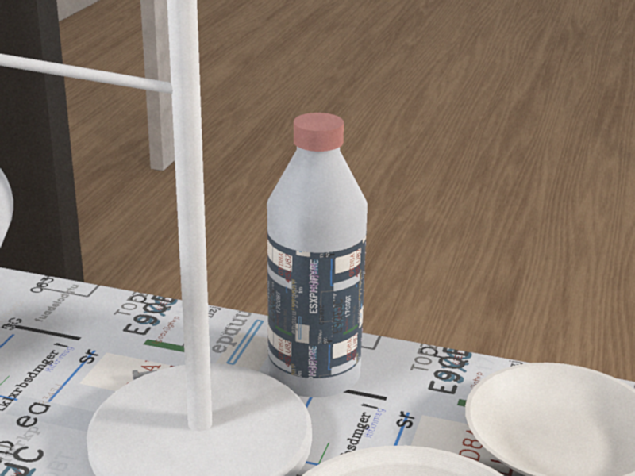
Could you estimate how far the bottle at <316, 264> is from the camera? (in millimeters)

652 mm.

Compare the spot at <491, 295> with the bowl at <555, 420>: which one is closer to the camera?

The bowl at <555, 420>.

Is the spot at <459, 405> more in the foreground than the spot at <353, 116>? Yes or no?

Yes.

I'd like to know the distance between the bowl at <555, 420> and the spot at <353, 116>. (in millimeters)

2199 mm.

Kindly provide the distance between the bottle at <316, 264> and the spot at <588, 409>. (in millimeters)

199 mm.

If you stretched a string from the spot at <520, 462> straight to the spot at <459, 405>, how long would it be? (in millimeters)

69 mm.

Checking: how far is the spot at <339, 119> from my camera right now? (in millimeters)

647 mm.

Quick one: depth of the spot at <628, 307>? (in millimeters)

1981 mm.

